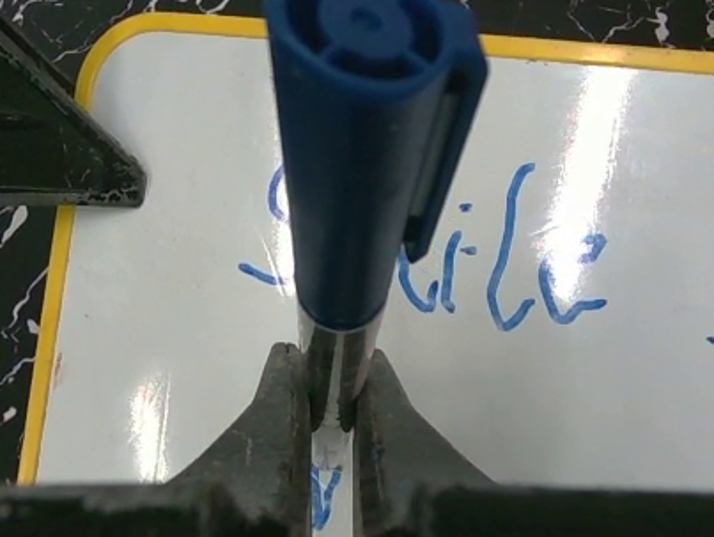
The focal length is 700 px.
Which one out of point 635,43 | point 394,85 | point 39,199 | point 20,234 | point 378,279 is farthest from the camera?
point 635,43

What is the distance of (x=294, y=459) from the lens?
0.090 meters

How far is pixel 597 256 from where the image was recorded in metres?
0.190

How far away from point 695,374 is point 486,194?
73 mm

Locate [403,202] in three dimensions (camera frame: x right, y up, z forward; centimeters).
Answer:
(0.4, 0.6, 6.3)

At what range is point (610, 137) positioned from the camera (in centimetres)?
19.2

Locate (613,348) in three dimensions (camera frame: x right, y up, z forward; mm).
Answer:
(69, -22, 188)

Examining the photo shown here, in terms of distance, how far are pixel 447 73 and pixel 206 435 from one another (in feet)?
0.581

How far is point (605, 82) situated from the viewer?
19.3cm

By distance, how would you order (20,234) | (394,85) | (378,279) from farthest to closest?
(20,234)
(378,279)
(394,85)

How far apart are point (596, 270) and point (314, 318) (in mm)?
128

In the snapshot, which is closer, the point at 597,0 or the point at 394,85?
the point at 394,85

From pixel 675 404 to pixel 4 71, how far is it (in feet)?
0.660

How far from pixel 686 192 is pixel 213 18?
14.7cm

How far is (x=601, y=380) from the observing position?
0.188 m

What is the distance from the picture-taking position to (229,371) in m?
0.208

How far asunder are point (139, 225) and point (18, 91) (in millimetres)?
51

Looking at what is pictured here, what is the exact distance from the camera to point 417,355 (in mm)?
198

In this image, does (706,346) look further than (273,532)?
Yes

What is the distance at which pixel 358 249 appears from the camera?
0.219 feet

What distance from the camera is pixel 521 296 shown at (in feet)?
0.635

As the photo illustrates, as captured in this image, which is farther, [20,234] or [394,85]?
[20,234]

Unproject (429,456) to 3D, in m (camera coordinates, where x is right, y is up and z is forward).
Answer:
(0.009, -0.024, 0.088)
